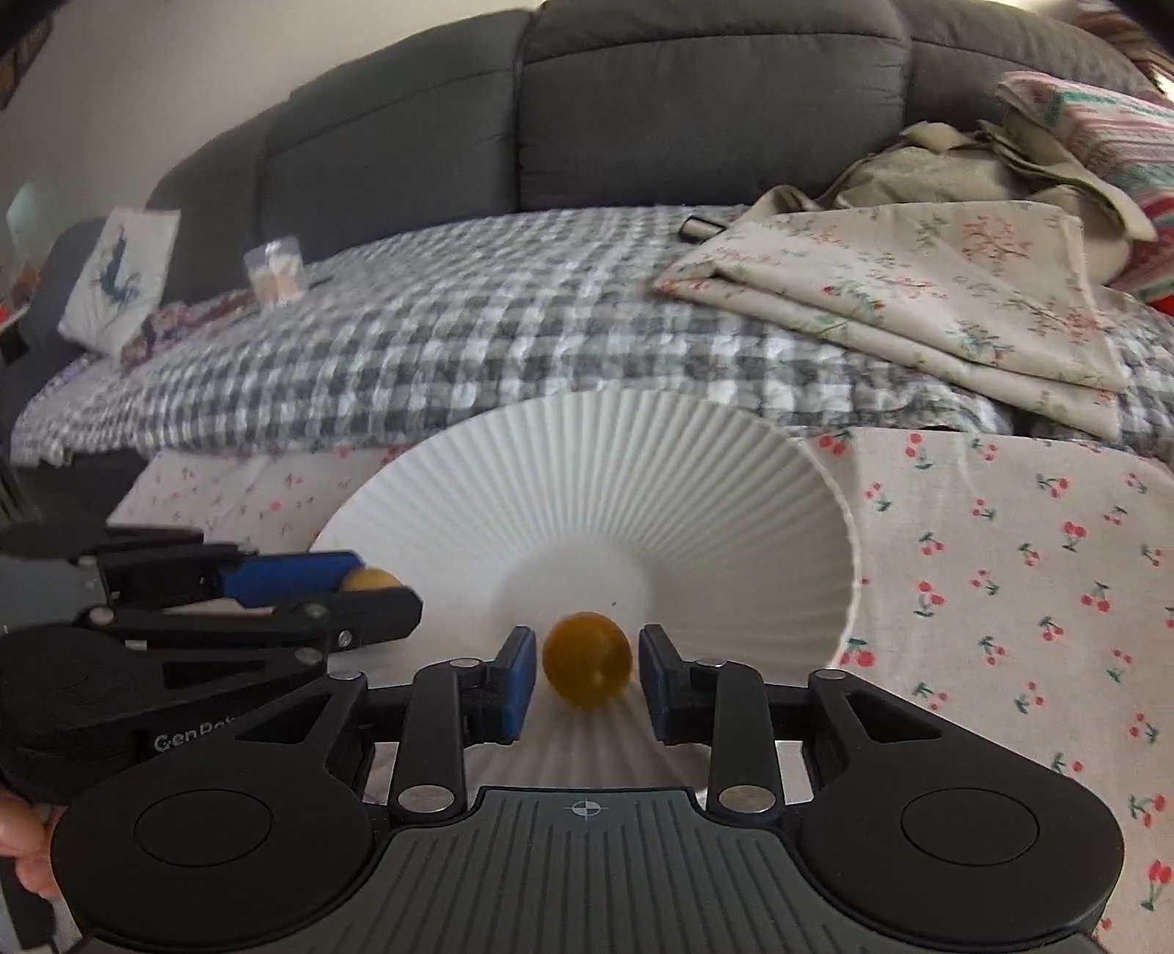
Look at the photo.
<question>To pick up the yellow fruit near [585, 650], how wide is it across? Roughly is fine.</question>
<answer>2cm</answer>
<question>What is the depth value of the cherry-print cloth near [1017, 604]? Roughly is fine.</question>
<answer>17cm</answer>
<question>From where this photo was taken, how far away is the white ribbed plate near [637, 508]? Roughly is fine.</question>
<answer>24cm</answer>
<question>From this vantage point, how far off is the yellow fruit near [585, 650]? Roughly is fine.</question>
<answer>14cm</answer>
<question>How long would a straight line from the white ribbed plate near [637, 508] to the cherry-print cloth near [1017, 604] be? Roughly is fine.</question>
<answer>17cm</answer>
